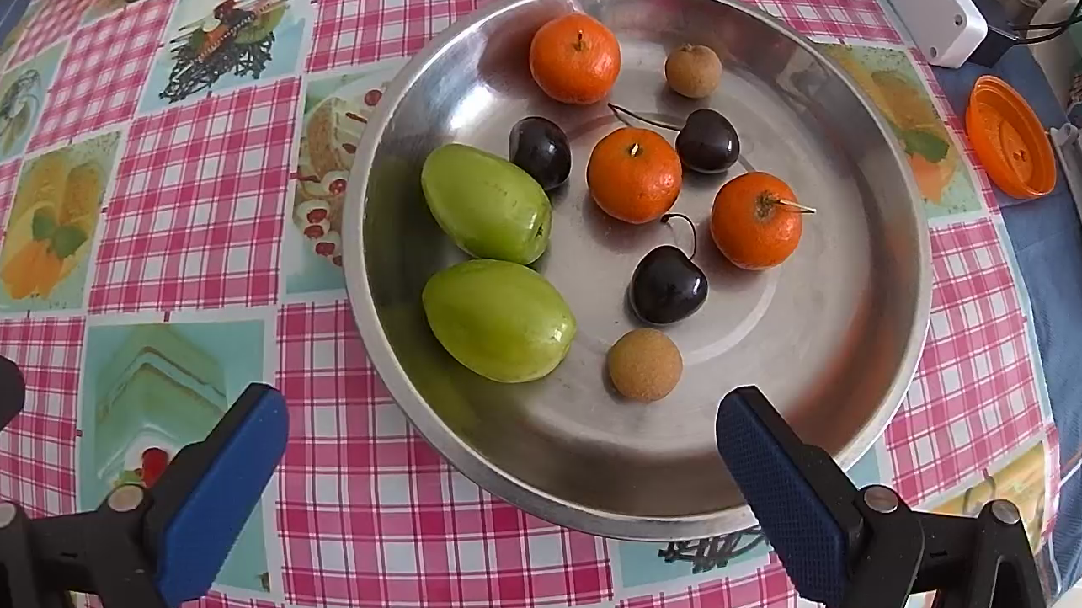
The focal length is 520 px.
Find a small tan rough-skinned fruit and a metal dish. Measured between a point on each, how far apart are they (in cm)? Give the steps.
Small tan rough-skinned fruit: at (645, 366), depth ≈ 16.5 cm
Metal dish: at (827, 333), depth ≈ 17.8 cm
Offset in the image plane ≈ 8.5 cm
Depth offset = 17.8 - 16.5 = 1.3 cm
Distance = √(offset in the image plane² + depth offset²) = √(8.5² + 1.3²) = 8.6 cm
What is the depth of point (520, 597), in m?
0.150
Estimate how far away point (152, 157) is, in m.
0.243
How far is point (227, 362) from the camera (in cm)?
19.4
